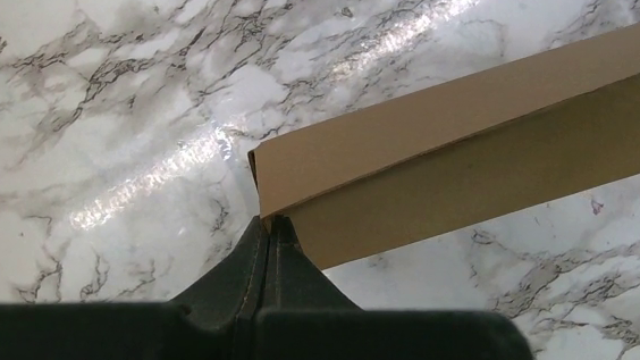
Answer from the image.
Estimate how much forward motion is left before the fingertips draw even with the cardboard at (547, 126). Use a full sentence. The along-axis distance from the fingertips to the cardboard works out to 3.7 cm.
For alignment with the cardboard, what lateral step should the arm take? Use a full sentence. Lining my fingers up with the cardboard takes a sideways move of 10.2 cm right.
